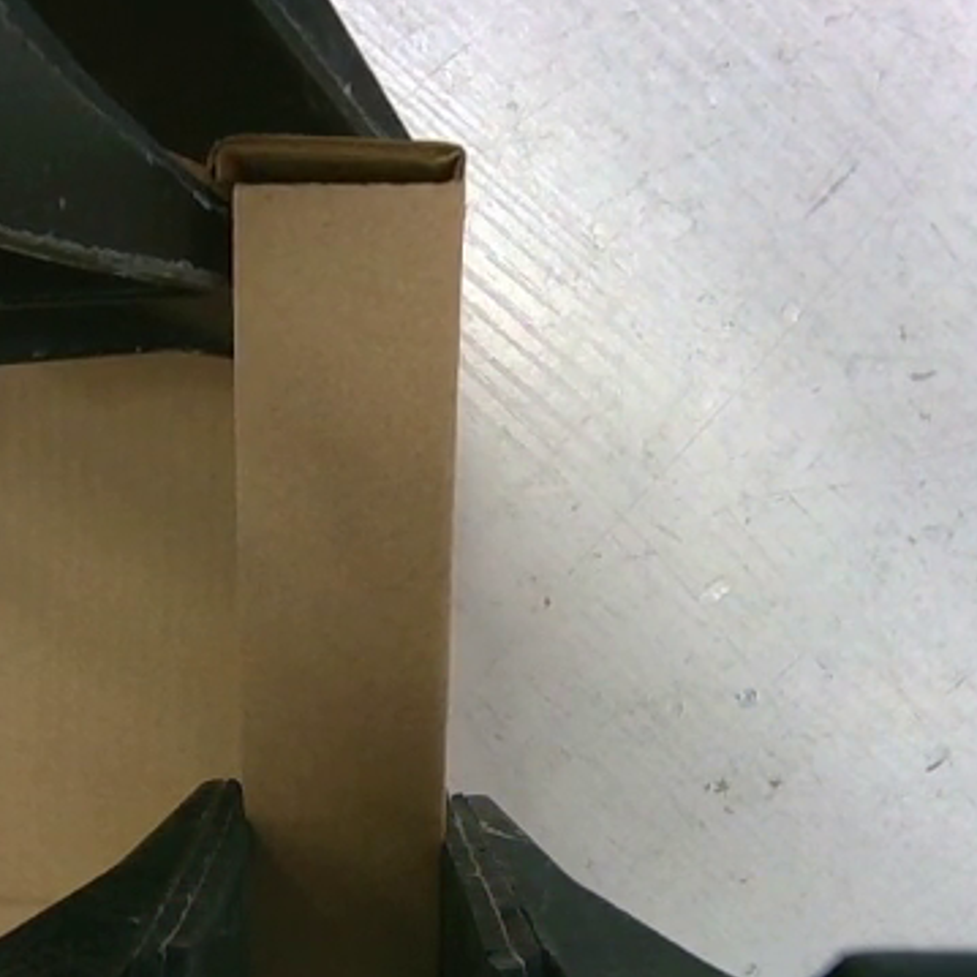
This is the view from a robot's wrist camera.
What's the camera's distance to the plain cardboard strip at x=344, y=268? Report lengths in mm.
111 mm.
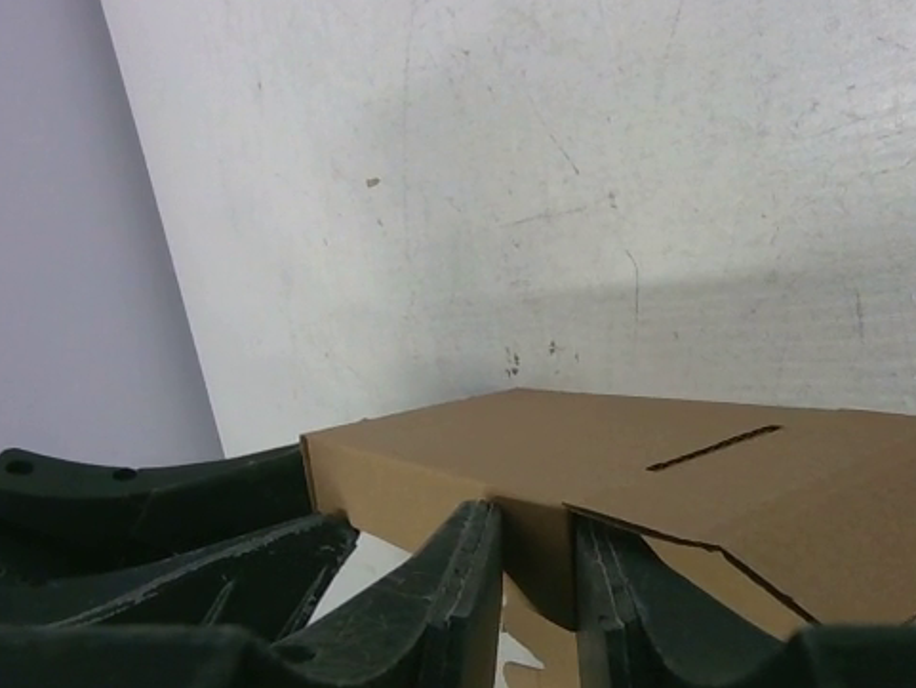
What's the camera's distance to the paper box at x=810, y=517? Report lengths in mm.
121 mm.
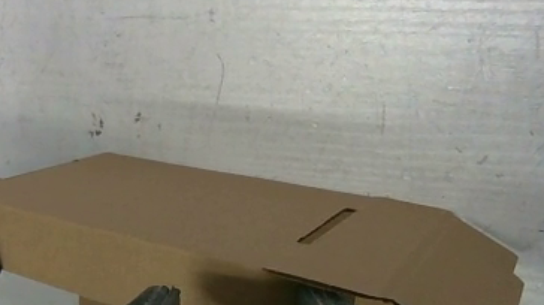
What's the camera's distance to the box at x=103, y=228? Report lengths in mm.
176 mm.
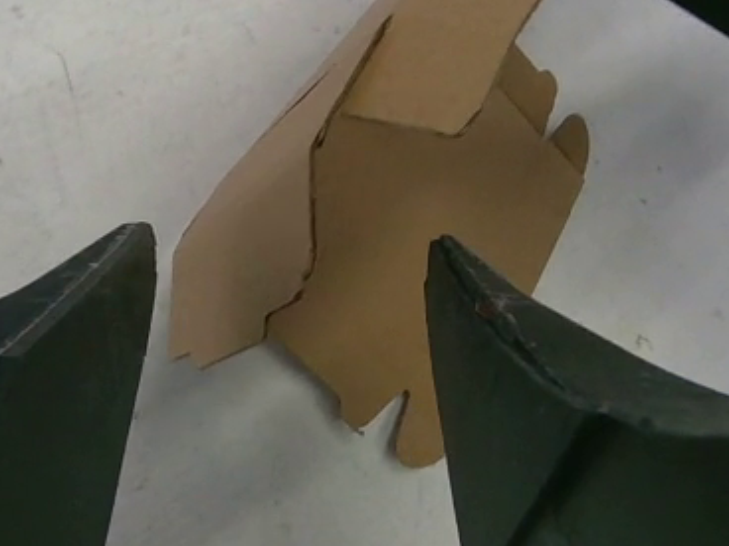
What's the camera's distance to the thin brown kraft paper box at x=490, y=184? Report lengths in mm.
292 mm.
